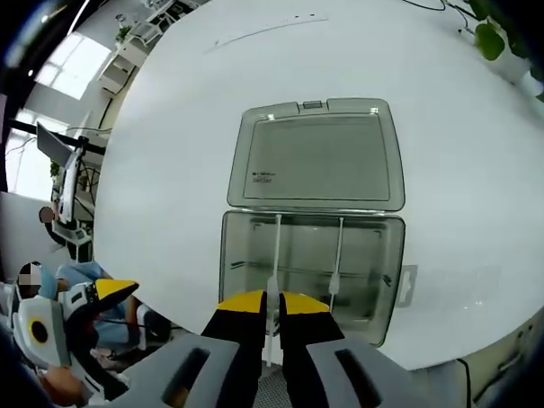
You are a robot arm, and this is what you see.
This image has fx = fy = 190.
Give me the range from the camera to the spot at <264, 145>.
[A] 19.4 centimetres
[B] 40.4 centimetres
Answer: [A] 19.4 centimetres
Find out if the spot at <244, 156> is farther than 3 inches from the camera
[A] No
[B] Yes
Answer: [B] Yes
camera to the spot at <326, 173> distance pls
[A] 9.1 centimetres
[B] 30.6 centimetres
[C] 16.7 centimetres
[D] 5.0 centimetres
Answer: [C] 16.7 centimetres
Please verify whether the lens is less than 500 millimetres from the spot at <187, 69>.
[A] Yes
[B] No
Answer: [A] Yes
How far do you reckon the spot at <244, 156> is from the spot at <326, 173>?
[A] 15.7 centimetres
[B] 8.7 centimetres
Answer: [B] 8.7 centimetres
